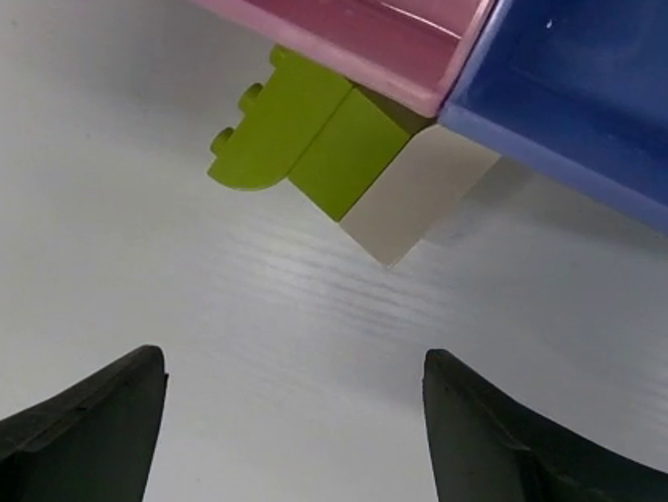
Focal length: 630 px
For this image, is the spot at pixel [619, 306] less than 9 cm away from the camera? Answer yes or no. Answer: no
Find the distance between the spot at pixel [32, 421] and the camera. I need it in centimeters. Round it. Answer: 9
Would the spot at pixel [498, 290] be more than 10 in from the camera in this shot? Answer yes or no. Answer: no
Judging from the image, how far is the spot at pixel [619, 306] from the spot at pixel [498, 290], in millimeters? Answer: 35
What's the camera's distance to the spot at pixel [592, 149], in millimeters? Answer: 126
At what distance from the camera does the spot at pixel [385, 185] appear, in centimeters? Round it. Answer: 16
